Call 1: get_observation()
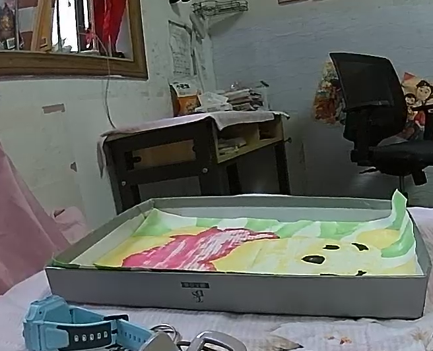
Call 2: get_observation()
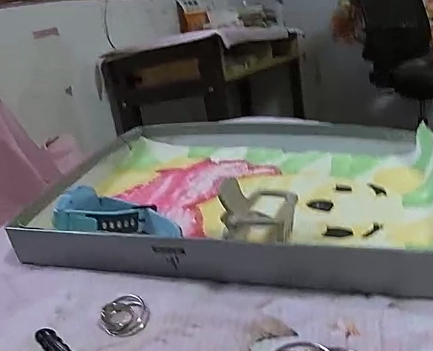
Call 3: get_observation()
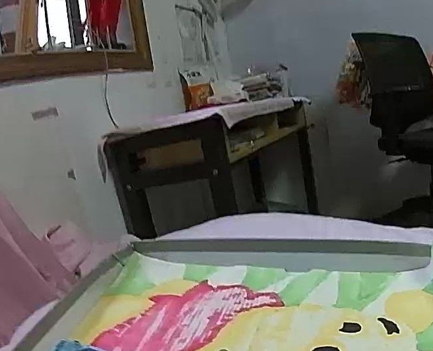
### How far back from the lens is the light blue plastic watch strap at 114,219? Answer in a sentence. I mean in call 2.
Its depth is about 30.7 centimeters.

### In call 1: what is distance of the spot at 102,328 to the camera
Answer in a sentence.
It's roughly 27.2 centimeters from the lens.

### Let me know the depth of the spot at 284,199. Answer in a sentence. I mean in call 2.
That's 29.1 centimeters.

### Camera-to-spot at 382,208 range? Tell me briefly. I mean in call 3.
Maybe 207.6 centimeters.

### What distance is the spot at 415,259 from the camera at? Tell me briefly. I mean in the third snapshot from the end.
Around 33.6 centimeters.

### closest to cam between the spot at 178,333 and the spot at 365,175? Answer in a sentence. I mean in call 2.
It looks like the spot at 178,333 is nearer.

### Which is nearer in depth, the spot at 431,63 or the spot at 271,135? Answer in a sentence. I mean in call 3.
The nearer one is the spot at 271,135.

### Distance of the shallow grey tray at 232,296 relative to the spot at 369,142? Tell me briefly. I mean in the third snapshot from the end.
About 177.4 centimeters apart.

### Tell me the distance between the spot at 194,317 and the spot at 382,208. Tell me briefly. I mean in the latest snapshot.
Around 195.6 centimeters.

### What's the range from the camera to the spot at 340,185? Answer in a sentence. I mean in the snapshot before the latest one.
The spot at 340,185 sits about 36.6 centimeters away.

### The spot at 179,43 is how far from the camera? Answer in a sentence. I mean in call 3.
The depth is 176.7 centimeters.

